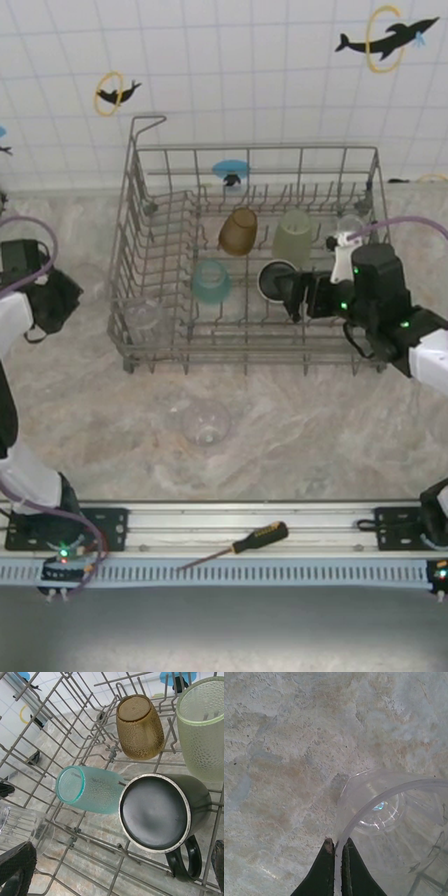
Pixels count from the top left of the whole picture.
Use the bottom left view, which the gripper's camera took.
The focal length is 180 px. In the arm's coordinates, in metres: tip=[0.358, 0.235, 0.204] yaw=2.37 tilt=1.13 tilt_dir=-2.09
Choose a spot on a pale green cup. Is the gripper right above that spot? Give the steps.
Pale green cup: pixel (211, 728)
Where the gripper would land: (179, 881)
Gap right in the image ~ 0.067 m
Gap up in the image ~ 0.114 m
Image right, in the arm's axes = (cos(yaw), sin(yaw)) = (cos(2.37), sin(2.37)) = (-0.717, 0.697)
Image up, in the arm's axes = (-sin(yaw), cos(yaw)) = (-0.697, -0.717)
Move = gap right * image right + gap up * image up = 0.067 * (-0.717, 0.697) + 0.114 * (-0.697, -0.717) = (-0.127, -0.035) m
New position = tip + move = (0.358, 0.235) + (-0.127, -0.035) = (0.231, 0.200) m
Distance to move = sqrt((-0.127)**2 + (-0.035)**2) = 0.132 m
Lined up (within 0.02 m)? 0.132 >= 0.02, so no
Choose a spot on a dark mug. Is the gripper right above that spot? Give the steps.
Dark mug: pixel (162, 812)
Where the gripper would land: (179, 881)
Gap right in the image ~ 0.004 m
Gap up in the image ~ 0.055 m
Image right, in the arm's axes = (cos(yaw), sin(yaw)) = (cos(2.37), sin(2.37)) = (-0.717, 0.697)
Image up, in the arm's axes = (-sin(yaw), cos(yaw)) = (-0.697, -0.717)
Move = gap right * image right + gap up * image up = 0.004 * (-0.717, 0.697) + 0.055 * (-0.697, -0.717) = (-0.041, -0.037) m
New position = tip + move = (0.358, 0.235) + (-0.041, -0.037) = (0.317, 0.198) m
Distance to move = sqrt((-0.041)**2 + (-0.037)**2) = 0.055 m
Lined up (within 0.02 m)? 0.055 >= 0.02, so no
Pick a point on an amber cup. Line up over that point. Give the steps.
Amber cup: pixel (139, 727)
Where the gripper would land: (179, 881)
Gap right in the image ~ -0.007 m
Gap up in the image ~ 0.176 m
Image right, in the arm's axes = (cos(yaw), sin(yaw)) = (cos(2.37), sin(2.37)) = (-0.717, 0.697)
Image up, in the arm's axes = (-sin(yaw), cos(yaw)) = (-0.697, -0.717)
Move = gap right * image right + gap up * image up = -0.007 * (-0.717, 0.697) + 0.176 * (-0.697, -0.717) = (-0.118, -0.131) m
New position = tip + move = (0.358, 0.235) + (-0.118, -0.131) = (0.240, 0.104) m
Distance to move = sqrt((-0.118)**2 + (-0.131)**2) = 0.176 m
Lined up before moving (within 0.02 m)? 0.176 >= 0.02, so no
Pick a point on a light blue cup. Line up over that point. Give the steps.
Light blue cup: pixel (90, 788)
Where the gripper would land: (179, 881)
Gap right in the image ~ -0.089 m
Gap up in the image ~ 0.112 m
Image right, in the arm's axes = (cos(yaw), sin(yaw)) = (cos(2.37), sin(2.37)) = (-0.717, 0.697)
Image up, in the arm's axes = (-sin(yaw), cos(yaw)) = (-0.697, -0.717)
Move = gap right * image right + gap up * image up = -0.089 * (-0.717, 0.697) + 0.112 * (-0.697, -0.717) = (-0.014, -0.142) m
New position = tip + move = (0.358, 0.235) + (-0.014, -0.142) = (0.344, 0.093) m
Distance to move = sqrt((-0.014)**2 + (-0.142)**2) = 0.143 m
Lined up before moving (within 0.02 m)? 0.143 >= 0.02, so no
